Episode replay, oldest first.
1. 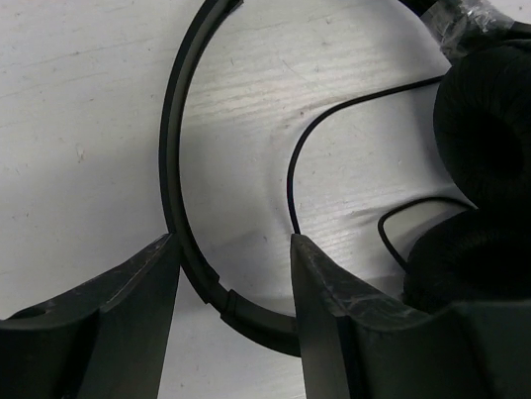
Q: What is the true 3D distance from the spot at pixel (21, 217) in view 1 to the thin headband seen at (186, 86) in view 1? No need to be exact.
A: Straight-line distance, the spot at pixel (21, 217) in view 1 to the thin headband seen at (186, 86) in view 1: 9 cm.
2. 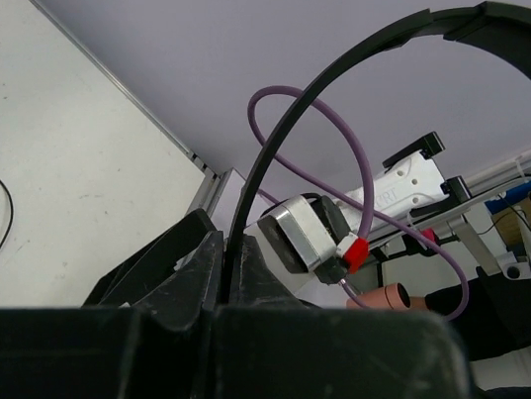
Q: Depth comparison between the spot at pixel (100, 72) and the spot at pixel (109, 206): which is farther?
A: Comparing the spot at pixel (109, 206) and the spot at pixel (100, 72), the more distant object is the spot at pixel (100, 72).
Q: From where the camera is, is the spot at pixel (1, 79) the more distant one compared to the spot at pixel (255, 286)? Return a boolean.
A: True
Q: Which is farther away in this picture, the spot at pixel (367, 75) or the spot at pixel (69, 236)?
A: Between the spot at pixel (367, 75) and the spot at pixel (69, 236), the object deeper in the scene is the spot at pixel (367, 75).
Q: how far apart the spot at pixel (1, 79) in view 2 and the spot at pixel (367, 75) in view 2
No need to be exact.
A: Measured point to point, the spot at pixel (1, 79) in view 2 and the spot at pixel (367, 75) in view 2 are 56 cm apart.
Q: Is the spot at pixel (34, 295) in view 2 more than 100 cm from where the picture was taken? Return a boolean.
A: False
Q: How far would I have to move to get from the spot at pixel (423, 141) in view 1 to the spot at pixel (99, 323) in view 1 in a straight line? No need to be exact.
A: The segment joining the spot at pixel (423, 141) in view 1 and the spot at pixel (99, 323) in view 1 has a length of 16 cm.
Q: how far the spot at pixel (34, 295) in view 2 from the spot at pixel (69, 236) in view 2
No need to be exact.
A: The direct distance between the spot at pixel (34, 295) in view 2 and the spot at pixel (69, 236) in view 2 works out to 9 cm.
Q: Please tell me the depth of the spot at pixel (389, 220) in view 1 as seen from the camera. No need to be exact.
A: The distance from the camera to the spot at pixel (389, 220) in view 1 is 19 cm.
